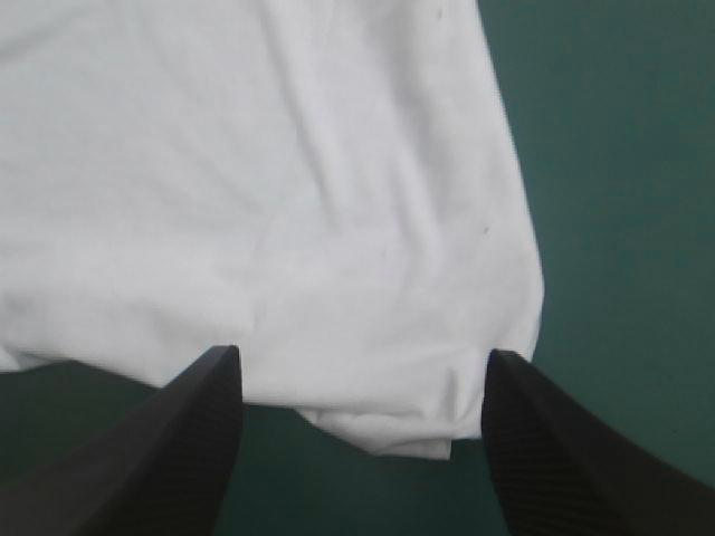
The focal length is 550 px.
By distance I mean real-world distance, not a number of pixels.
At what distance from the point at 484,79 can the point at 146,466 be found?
0.26m

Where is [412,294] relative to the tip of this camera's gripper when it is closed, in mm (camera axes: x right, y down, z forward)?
(27, -6, 157)

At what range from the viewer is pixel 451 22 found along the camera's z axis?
0.29 meters

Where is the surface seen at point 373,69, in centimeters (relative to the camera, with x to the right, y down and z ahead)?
(0.9, -9.3, 29.9)

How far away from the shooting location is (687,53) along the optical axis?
0.901 feet

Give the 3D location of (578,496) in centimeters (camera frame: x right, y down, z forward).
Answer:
(3.0, 3.4, 7.5)

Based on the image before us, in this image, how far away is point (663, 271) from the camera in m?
0.26

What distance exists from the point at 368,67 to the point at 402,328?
141 mm

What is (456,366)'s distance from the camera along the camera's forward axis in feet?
0.86

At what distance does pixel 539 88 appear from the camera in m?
0.28

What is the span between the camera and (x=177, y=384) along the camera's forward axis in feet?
0.32

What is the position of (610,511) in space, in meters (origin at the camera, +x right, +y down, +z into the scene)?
(0.030, 0.032, 0.066)

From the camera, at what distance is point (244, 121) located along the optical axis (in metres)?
0.31

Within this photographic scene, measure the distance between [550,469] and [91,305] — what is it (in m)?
0.28

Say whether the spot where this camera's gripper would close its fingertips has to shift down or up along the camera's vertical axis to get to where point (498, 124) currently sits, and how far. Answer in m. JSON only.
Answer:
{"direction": "up", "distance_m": 0.092}

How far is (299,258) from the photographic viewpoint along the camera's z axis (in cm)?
29.1

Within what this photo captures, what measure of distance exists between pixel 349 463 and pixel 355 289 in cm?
8.5

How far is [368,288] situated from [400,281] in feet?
0.06

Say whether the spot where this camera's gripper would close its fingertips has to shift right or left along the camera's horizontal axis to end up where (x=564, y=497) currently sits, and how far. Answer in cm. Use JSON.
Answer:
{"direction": "right", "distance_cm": 2.9}

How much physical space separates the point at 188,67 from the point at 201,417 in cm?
26.7

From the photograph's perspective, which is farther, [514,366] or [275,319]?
[275,319]

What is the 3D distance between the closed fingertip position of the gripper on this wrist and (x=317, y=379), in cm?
15.6

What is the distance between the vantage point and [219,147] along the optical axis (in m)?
0.31

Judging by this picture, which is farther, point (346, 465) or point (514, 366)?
point (346, 465)

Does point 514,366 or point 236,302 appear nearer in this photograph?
point 514,366
